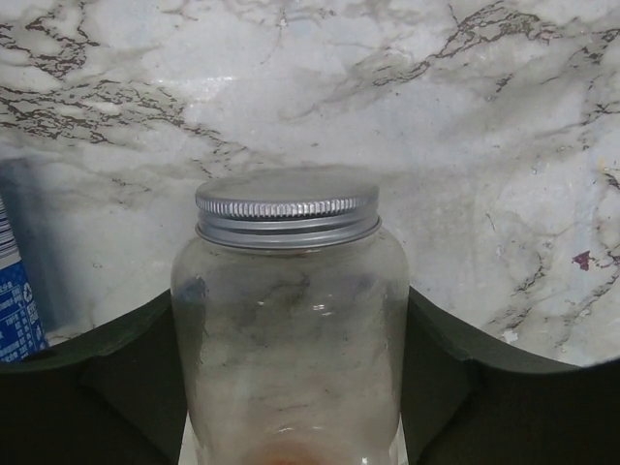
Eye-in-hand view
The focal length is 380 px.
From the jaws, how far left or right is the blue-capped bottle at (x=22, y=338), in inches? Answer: left: 3.7
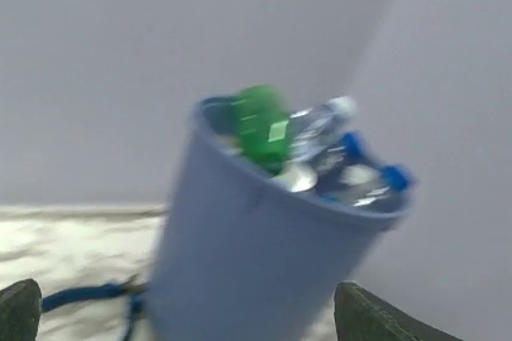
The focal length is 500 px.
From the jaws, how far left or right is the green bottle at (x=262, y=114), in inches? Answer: right: 2.4
